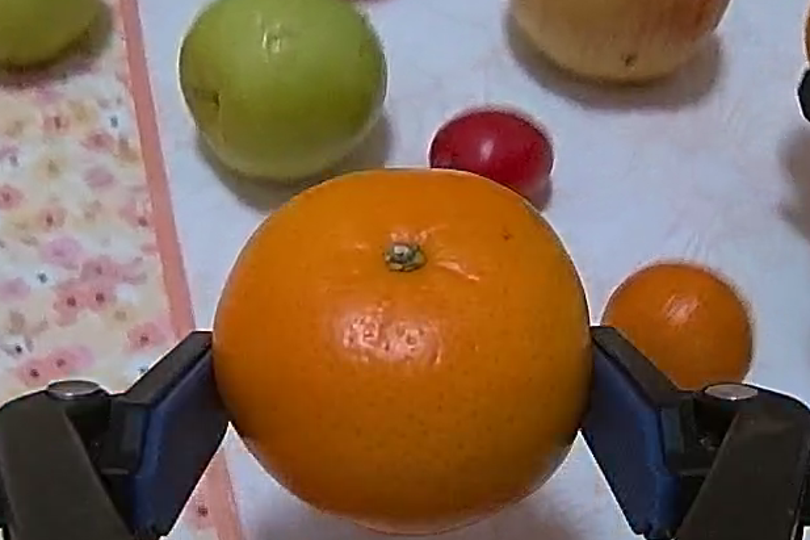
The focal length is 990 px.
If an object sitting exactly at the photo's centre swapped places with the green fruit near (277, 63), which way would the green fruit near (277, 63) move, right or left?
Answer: right
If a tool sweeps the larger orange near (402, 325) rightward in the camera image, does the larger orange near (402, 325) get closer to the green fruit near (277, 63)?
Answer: no
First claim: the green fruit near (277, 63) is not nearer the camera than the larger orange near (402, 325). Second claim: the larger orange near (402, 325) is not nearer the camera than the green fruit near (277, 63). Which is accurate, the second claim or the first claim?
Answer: the first claim
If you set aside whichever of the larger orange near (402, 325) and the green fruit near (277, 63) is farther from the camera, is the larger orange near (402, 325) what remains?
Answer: yes
